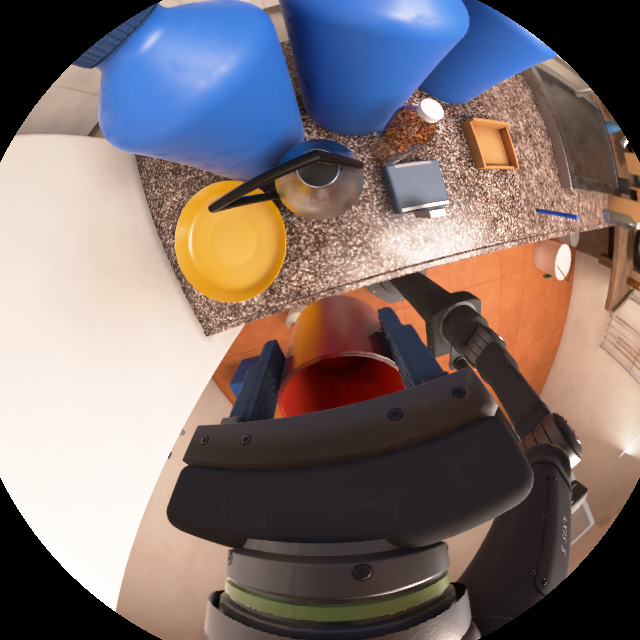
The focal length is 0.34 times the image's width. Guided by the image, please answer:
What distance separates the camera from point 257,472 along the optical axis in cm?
5.1

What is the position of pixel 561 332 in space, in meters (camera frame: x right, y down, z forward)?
(3.402, 0.176, 1.629)

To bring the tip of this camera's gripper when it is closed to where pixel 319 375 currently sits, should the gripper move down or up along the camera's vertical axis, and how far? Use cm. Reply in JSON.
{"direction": "down", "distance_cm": 4.5}

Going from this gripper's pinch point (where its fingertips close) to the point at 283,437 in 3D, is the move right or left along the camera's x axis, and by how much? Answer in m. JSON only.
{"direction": "left", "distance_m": 0.018}

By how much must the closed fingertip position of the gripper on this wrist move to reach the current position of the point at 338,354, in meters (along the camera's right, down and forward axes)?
(0.003, 0.007, -0.041)

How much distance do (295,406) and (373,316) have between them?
0.095 m

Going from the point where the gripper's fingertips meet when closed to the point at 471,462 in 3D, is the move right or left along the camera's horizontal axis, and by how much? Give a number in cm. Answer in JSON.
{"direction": "right", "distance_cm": 2.9}

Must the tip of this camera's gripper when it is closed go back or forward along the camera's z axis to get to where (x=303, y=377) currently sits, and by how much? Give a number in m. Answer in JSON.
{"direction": "forward", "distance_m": 0.042}

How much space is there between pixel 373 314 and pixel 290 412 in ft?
0.335

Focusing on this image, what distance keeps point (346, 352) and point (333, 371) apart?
0.121 m

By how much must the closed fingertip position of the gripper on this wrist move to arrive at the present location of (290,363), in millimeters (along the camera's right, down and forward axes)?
(-25, 15, -23)

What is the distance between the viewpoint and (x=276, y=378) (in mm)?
133

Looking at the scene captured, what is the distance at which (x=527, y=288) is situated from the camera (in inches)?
55.73

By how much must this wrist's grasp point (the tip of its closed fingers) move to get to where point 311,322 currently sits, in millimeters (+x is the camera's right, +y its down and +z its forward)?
(-13, -10, 4)

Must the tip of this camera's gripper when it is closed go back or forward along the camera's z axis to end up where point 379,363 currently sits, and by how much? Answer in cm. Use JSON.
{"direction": "forward", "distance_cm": 4.3}

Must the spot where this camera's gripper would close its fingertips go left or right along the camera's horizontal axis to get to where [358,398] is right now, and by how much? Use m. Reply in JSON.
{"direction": "right", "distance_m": 0.029}

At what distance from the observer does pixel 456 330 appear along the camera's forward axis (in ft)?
1.964

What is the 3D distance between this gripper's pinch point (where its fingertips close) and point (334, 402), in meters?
0.073

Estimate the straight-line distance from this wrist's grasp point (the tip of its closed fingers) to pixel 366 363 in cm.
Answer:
8.4

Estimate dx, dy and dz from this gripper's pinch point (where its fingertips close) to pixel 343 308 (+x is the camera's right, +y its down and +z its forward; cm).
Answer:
(1.1, -2.0, 0.9)
